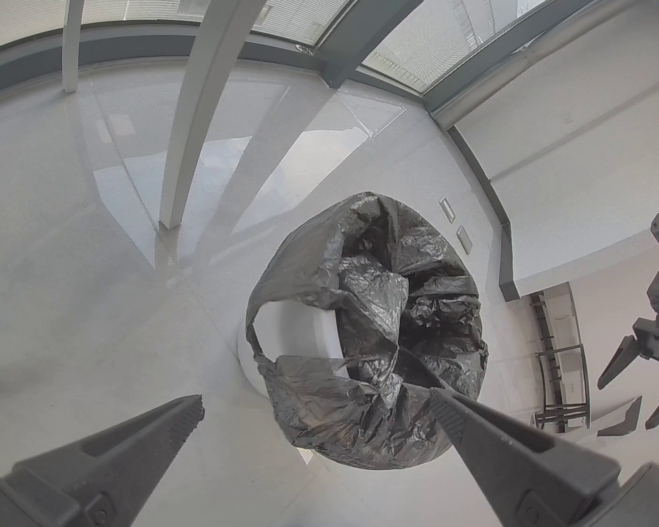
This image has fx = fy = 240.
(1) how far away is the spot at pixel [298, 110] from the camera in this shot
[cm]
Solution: 62.4
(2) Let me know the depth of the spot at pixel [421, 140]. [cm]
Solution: 130.2
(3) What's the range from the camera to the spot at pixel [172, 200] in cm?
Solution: 25.3
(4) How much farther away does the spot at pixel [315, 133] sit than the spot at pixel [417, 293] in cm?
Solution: 36.5
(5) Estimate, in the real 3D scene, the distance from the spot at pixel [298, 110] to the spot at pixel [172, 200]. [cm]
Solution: 52.8
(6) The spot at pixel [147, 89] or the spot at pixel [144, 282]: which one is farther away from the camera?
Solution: spot at pixel [147, 89]
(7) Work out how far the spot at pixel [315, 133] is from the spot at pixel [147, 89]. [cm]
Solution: 43.1
